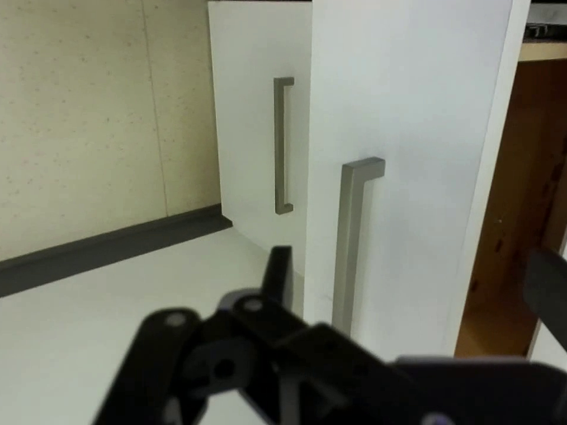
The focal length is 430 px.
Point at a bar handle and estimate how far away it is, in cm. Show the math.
Position in the image: (285, 81)
Endpoints: (283, 77), (283, 213)
Size in pixels = 213 - 77 = 136 px
True size ≈ 24.6 cm
Distance = focal length × true size / size in pixels = 430 × 24.6 / 136 = 77.8 cm
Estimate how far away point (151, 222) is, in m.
0.961
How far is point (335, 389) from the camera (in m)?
0.080
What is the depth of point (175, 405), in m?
0.084
